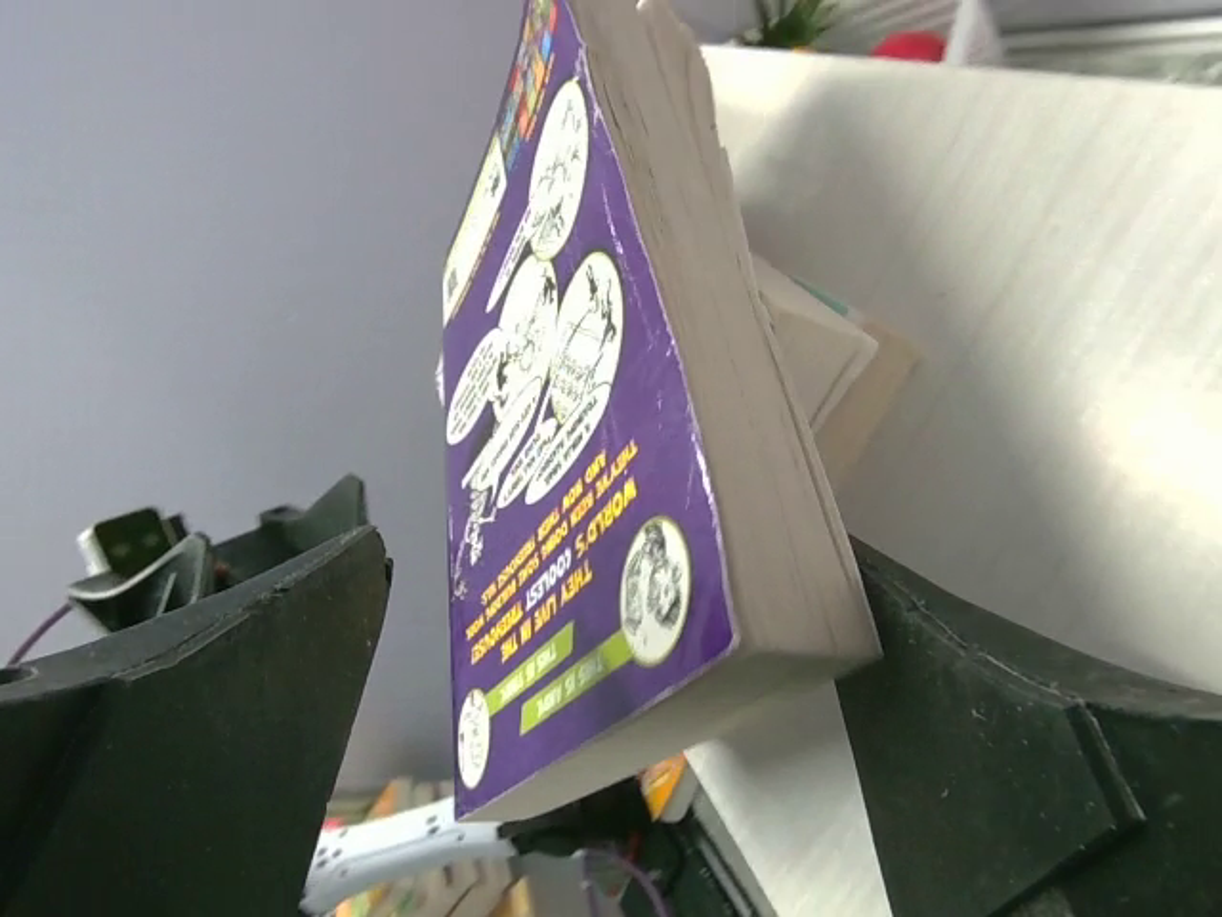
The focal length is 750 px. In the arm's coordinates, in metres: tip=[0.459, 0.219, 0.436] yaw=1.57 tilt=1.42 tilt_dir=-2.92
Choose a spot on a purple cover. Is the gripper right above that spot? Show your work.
Purple cover: pixel (587, 568)
Going straight down, the gripper lands at: (598, 547)
Gap right in the image ≈ 0.003 m
Gap up in the image ≈ -0.005 m
Image right, in the arm's axes = (cos(yaw), sin(yaw)) = (cos(1.57), sin(1.57)) = (0.001, 1.000)
Image up, in the arm's axes = (-sin(yaw), cos(yaw)) = (-1.000, 0.001)
Move = gap right × image right + gap up × image up = 0.003 × (0.001, 1.000) + (-0.005) × (-1.000, 0.001) = (0.005, 0.003) m
Target = tip + move = (0.459, 0.219) + (0.005, 0.003) = (0.464, 0.222) m
Distance to move = √(0.005² + 0.003²) = 0.006 m
Lined up (within 0.02 m)? 0.006 < 0.02, so yes
